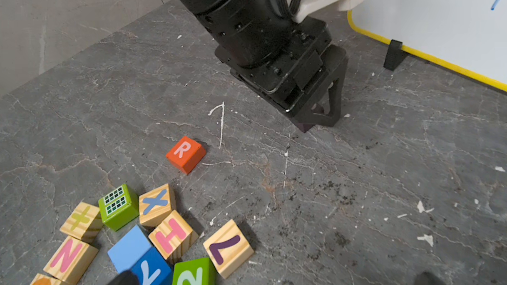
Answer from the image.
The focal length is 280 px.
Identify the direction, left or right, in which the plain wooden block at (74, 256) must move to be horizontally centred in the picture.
Right.
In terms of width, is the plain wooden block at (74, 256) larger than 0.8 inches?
Yes.
